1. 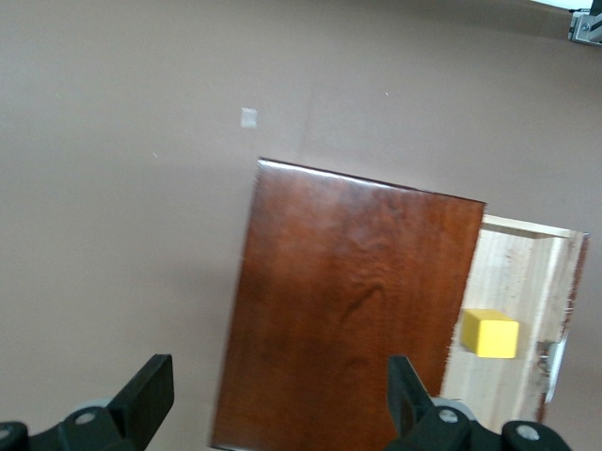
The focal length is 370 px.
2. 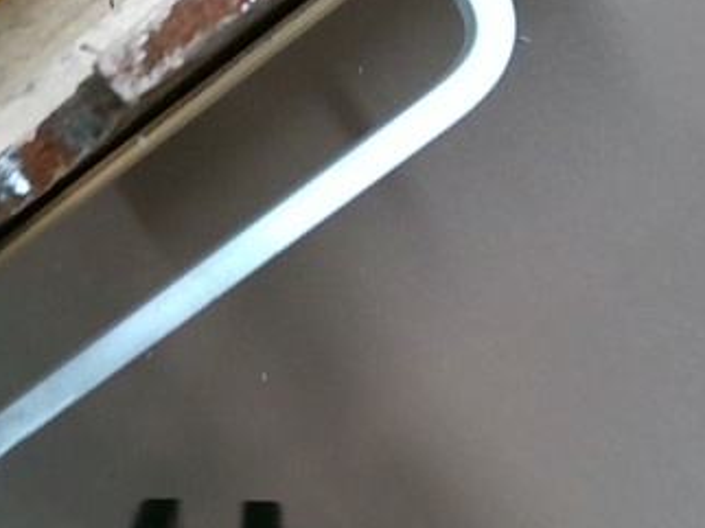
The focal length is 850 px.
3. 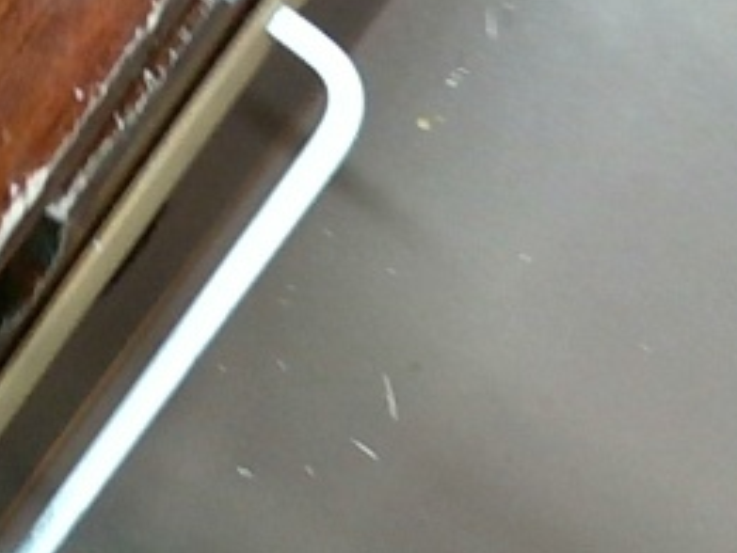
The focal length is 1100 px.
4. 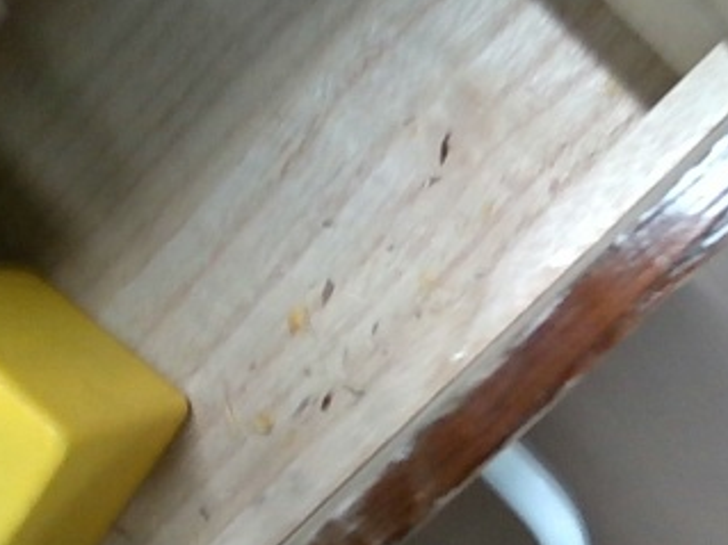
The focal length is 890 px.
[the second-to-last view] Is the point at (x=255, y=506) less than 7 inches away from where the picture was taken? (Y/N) N
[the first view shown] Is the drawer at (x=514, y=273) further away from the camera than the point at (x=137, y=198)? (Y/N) N
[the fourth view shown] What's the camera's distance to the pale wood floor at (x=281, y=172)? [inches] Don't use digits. Seven inches
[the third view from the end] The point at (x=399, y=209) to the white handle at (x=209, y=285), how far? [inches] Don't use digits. Six inches
